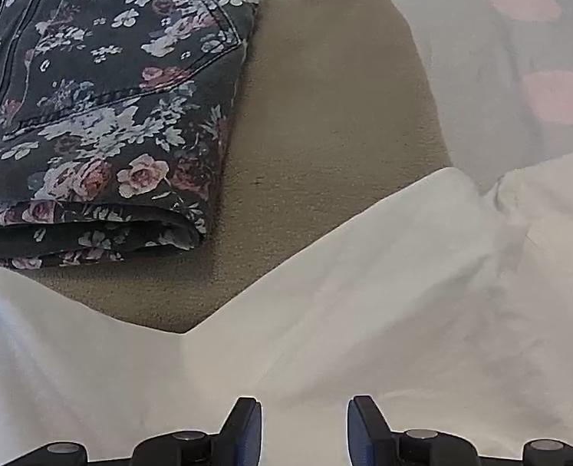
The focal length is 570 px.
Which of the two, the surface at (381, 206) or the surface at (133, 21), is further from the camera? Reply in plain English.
The surface at (133, 21) is more distant.
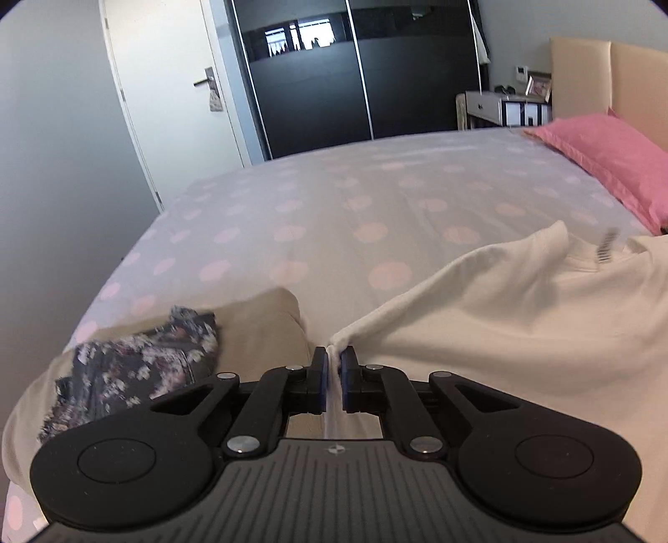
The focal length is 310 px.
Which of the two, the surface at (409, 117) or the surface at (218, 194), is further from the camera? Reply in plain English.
The surface at (409, 117) is more distant.
